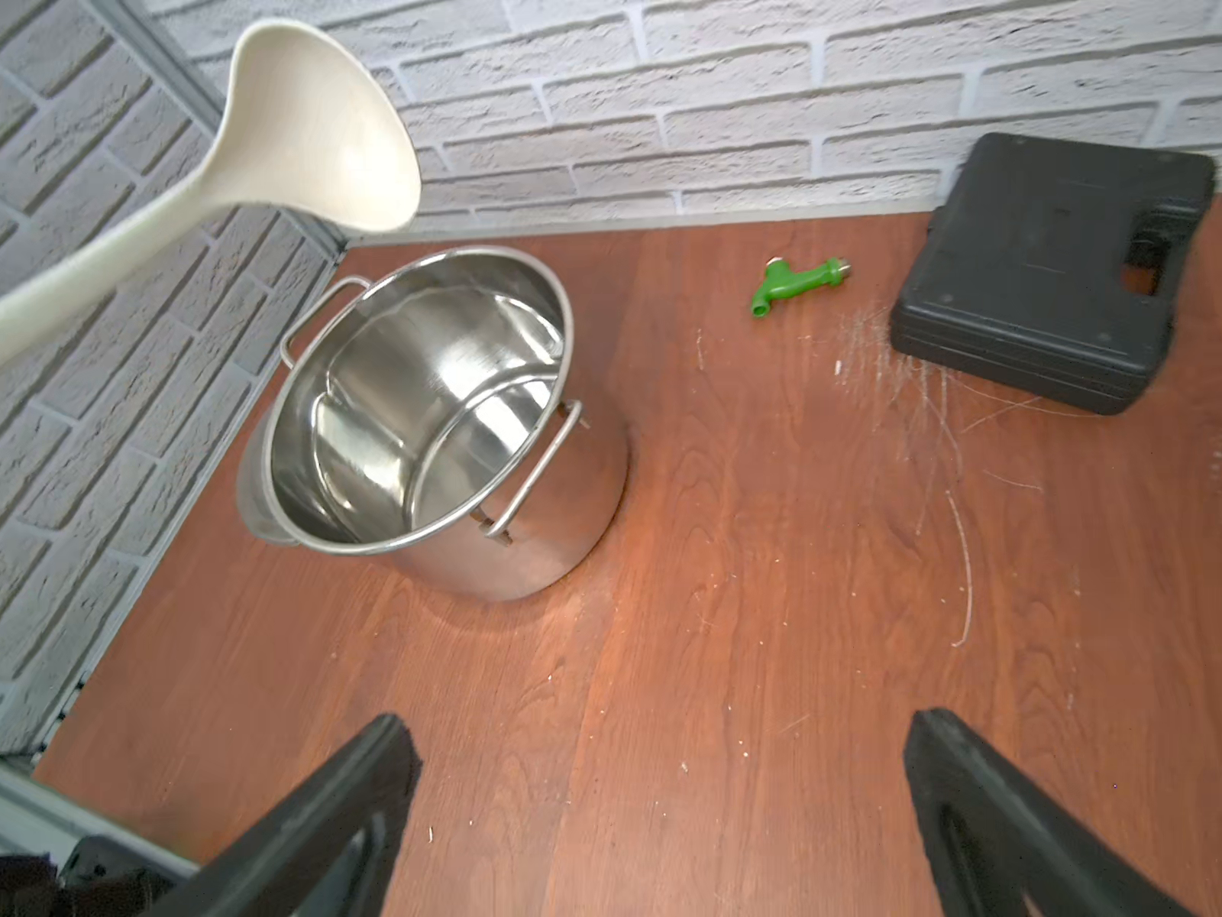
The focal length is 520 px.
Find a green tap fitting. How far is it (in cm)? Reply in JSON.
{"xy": [783, 284], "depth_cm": 54.9}
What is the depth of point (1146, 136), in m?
0.494
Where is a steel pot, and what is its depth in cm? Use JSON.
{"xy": [442, 453], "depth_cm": 56.6}
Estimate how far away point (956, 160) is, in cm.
55.2
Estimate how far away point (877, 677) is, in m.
0.379
